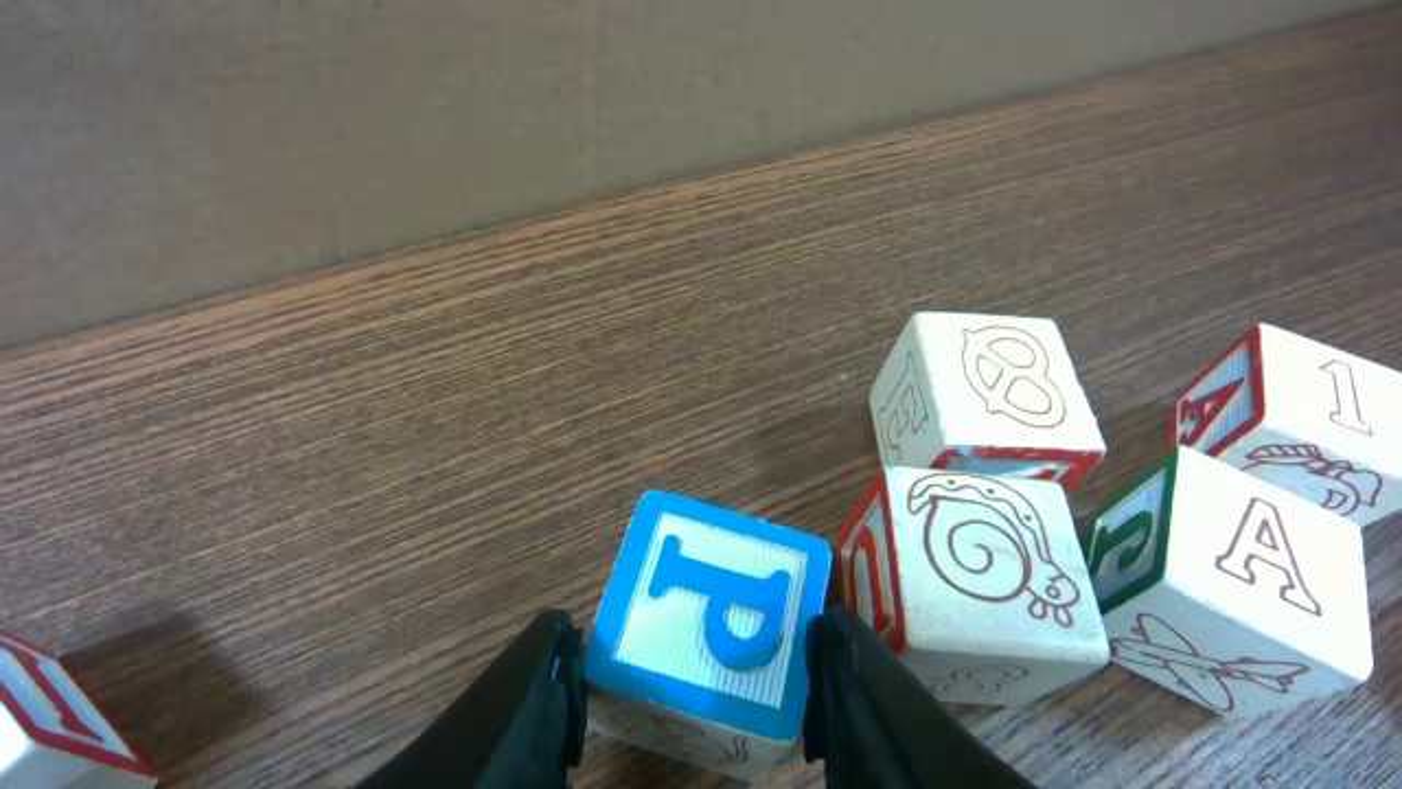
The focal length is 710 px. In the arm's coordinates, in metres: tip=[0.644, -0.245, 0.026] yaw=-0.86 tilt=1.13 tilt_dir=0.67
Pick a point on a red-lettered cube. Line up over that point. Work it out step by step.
Red-lettered cube: pixel (1286, 408)
Where the gripper would land: (692, 659)
Offset right in the picture ~ 0.113 m
Offset up in the picture ~ 0.050 m
Picture right, in the arm's axes = (cos(yaw), sin(yaw)) = (cos(-0.86), sin(-0.86)) = (0.652, -0.758)
Picture up, in the arm's axes = (-sin(yaw), cos(yaw)) = (0.758, 0.652)
Move = offset right * picture right + offset up * picture up = 0.113 * (0.652, -0.758) + 0.050 * (0.758, 0.652) = (0.112, -0.053) m
New position = tip + move = (0.644, -0.245) + (0.112, -0.053) = (0.756, -0.298) m
Length of the move = sqrt(0.112**2 + (-0.053)**2) = 0.124 m
Lined up before moving (within 0.02 m)? 0.124 >= 0.02, so no
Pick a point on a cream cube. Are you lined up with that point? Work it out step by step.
Cream cube: pixel (1223, 559)
Where the gripper would land: (692, 659)
Offset right in the picture ~ 0.085 m
Offset up in the picture ~ 0.017 m
Picture right, in the arm's axes = (cos(yaw), sin(yaw)) = (cos(-0.86), sin(-0.86)) = (0.652, -0.758)
Picture up, in the arm's axes = (-sin(yaw), cos(yaw)) = (0.758, 0.652)
Move = offset right * picture right + offset up * picture up = 0.085 * (0.652, -0.758) + 0.017 * (0.758, 0.652) = (0.068, -0.053) m
New position = tip + move = (0.644, -0.245) + (0.068, -0.053) = (0.712, -0.298) m
Length of the move = sqrt(0.068**2 + (-0.053)**2) = 0.086 m
Lined up (within 0.02 m)? 0.086 >= 0.02, so no
